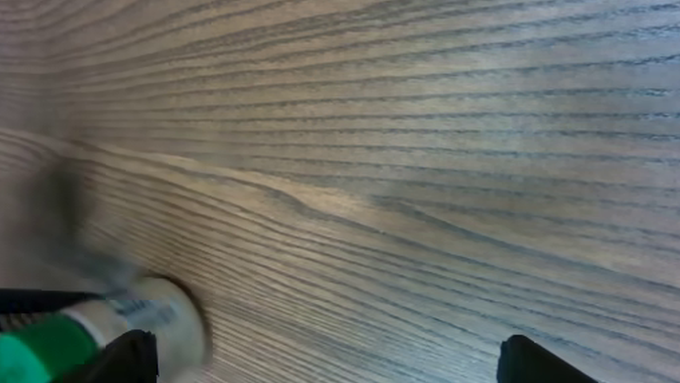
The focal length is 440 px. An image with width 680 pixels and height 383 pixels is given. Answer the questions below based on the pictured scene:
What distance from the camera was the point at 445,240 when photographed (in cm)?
17.8

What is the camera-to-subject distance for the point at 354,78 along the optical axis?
0.611 feet

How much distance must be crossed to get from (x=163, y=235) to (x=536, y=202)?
0.202 m

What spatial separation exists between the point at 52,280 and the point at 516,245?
1.068ft

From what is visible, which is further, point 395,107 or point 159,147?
point 159,147

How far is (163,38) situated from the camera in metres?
0.234

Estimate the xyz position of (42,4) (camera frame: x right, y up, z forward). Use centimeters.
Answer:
(-19.3, 12.1, 27.9)

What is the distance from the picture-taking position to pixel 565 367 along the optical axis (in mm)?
76

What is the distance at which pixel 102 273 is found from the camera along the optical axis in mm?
291

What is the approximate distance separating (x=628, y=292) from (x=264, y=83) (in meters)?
0.172

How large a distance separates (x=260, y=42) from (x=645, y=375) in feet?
0.675

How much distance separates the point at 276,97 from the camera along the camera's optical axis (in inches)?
8.10

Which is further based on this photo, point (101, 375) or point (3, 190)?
point (3, 190)

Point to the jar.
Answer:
(153, 326)

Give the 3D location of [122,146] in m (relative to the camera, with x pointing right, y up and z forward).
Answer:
(-0.132, 0.027, 0.262)

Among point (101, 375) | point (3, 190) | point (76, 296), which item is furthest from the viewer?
point (3, 190)

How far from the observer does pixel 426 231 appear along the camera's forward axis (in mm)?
181

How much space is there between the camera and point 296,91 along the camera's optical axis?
0.657 feet
